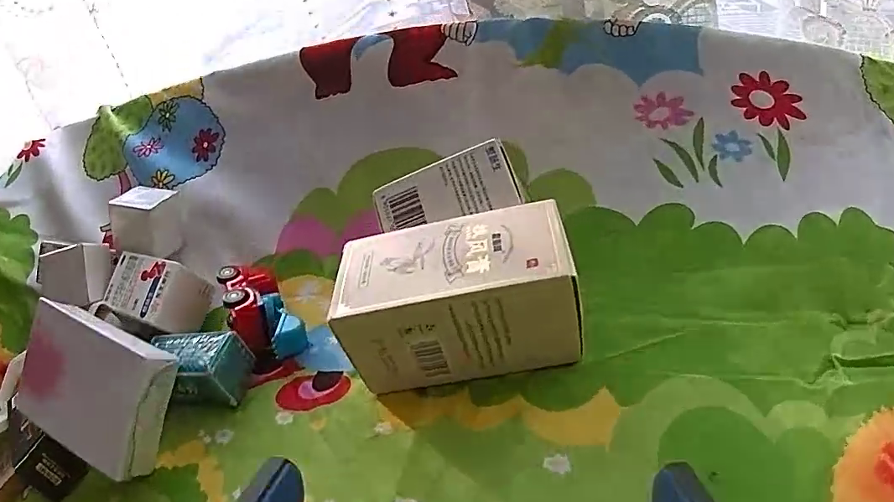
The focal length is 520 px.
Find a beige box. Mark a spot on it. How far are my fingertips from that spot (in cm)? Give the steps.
Where the fingertips would meet: pixel (483, 464), depth ≈ 12.9 cm
Beige box: pixel (464, 305), depth ≈ 19.3 cm
Forward = object depth − fingertip depth = 19.3 − 12.9 = 6.4 cm
Right of the fingertips ≈ -0.7 cm
Down from the fingertips ≈ -4.3 cm
Straight-line distance = √(forward² + right² + down²) = √(6.4² + (-0.7)² + (-4.3)²) = 7.7 cm
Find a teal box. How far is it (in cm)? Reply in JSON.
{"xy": [204, 364], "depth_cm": 23.0}
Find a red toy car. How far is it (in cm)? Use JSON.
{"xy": [250, 301], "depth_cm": 25.2}
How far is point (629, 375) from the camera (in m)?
0.208
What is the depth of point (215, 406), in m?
0.245
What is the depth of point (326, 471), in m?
0.207
